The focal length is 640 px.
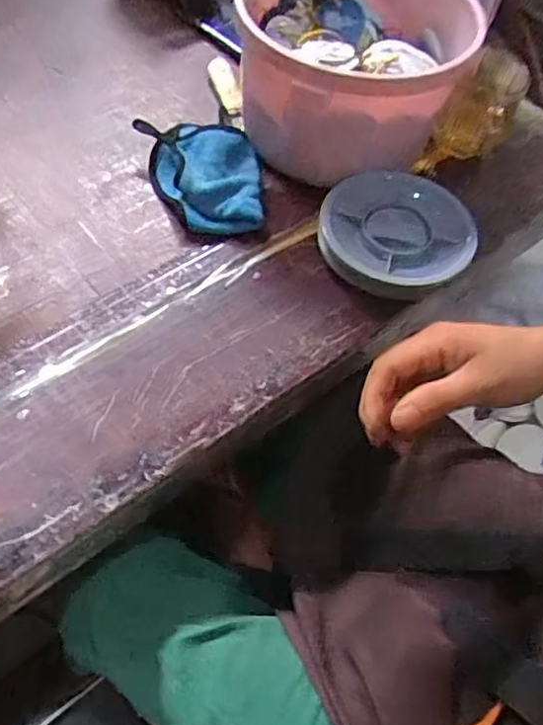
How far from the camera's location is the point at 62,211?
1.963ft

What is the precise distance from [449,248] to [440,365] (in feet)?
0.711

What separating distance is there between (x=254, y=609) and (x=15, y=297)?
33.3 cm

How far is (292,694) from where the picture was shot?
47.6cm

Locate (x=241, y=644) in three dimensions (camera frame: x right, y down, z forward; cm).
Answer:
(-2.4, 22.0, 49.2)

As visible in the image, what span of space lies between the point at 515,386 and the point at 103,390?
301 mm

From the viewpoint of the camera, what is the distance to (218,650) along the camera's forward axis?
48.5 cm

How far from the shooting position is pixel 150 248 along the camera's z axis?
582 millimetres

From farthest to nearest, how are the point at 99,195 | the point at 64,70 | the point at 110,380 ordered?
the point at 64,70, the point at 99,195, the point at 110,380

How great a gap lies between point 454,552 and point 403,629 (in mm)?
79

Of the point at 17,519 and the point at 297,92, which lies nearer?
the point at 17,519

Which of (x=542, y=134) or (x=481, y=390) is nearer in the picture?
(x=481, y=390)

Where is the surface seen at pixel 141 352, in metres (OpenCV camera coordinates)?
(-0.106, -0.008, 0.515)

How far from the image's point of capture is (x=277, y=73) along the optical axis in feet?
1.786

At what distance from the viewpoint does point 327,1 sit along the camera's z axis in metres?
0.653

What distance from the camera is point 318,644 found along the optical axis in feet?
1.671

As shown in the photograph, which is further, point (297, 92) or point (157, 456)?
point (297, 92)

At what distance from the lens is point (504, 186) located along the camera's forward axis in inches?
25.58

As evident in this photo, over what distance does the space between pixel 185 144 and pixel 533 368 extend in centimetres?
39.6

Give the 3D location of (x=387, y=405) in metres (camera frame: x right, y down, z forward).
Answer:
(0.072, 0.027, 0.396)

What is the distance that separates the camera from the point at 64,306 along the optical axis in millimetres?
538

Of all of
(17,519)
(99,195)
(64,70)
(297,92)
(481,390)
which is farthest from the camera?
(64,70)

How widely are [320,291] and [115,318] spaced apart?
0.600 ft
